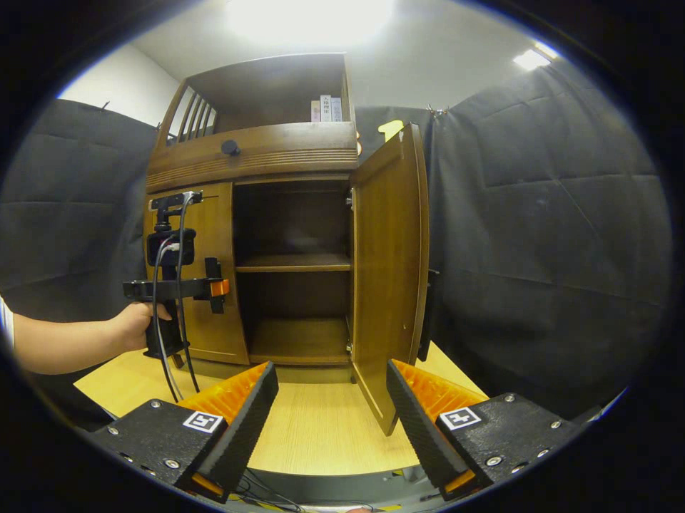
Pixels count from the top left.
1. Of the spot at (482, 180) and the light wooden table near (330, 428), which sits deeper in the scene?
spot at (482, 180)
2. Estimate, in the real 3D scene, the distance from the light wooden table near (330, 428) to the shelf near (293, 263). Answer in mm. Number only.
457
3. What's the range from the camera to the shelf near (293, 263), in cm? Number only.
52.5
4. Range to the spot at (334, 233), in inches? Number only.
31.1
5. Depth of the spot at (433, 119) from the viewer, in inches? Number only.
41.5
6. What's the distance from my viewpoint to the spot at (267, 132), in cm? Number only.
43.3
